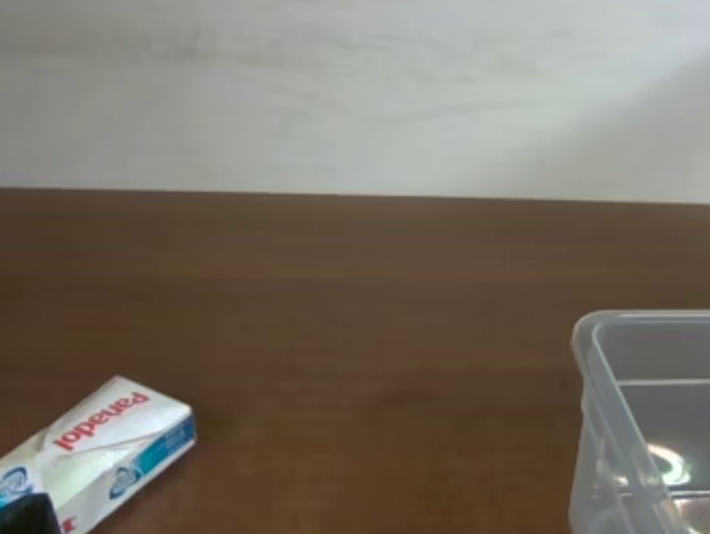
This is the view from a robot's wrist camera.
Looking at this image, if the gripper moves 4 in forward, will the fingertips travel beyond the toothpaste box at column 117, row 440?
no

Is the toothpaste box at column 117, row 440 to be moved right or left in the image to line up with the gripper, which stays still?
right

